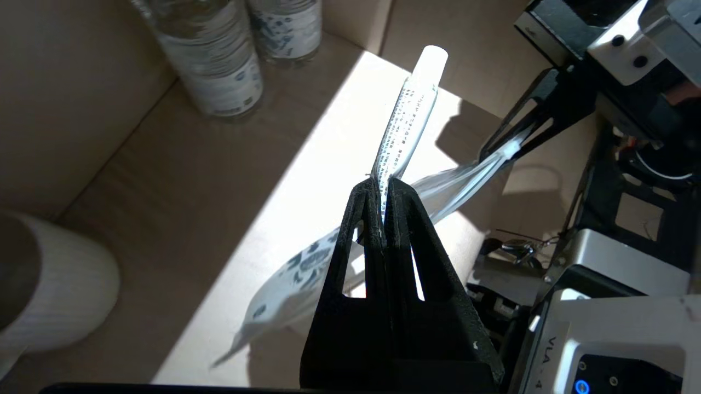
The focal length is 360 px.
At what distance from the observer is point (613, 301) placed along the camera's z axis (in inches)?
13.36

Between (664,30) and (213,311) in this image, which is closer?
(664,30)

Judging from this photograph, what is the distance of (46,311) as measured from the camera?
22.3cm

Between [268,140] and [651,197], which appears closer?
[268,140]

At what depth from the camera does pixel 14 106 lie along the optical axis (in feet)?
0.74

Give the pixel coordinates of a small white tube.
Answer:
[408,115]

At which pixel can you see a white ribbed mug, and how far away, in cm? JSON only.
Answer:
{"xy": [50, 296], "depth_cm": 22.3}

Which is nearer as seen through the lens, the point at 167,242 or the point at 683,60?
the point at 683,60

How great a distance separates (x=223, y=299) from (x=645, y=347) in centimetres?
35.3

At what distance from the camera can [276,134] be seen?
354 mm

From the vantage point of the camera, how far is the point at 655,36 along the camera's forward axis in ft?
0.53

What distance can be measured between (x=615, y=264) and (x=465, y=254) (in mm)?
244

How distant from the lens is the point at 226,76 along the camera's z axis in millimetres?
279

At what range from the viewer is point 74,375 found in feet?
0.90

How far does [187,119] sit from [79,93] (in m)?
0.10

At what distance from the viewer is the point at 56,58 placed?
236 millimetres

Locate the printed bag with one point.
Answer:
[296,273]

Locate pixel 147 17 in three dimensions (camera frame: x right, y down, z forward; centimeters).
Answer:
(-13.5, -12.1, 23.0)

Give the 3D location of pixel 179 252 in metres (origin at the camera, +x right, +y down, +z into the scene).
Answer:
(-0.152, 0.046, 0.310)

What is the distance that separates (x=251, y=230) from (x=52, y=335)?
0.16 m
